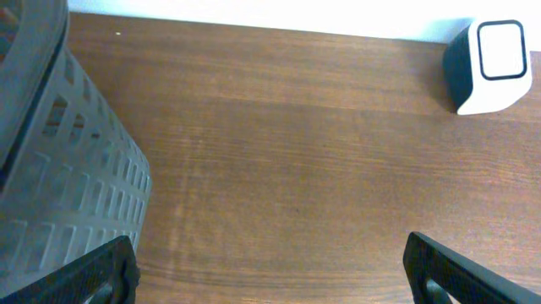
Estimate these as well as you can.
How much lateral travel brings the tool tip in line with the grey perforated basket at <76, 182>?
Left: 5 inches.
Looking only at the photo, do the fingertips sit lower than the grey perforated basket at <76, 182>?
Yes.
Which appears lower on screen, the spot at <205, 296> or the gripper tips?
The spot at <205, 296>.
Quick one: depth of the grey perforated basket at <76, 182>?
8 inches.
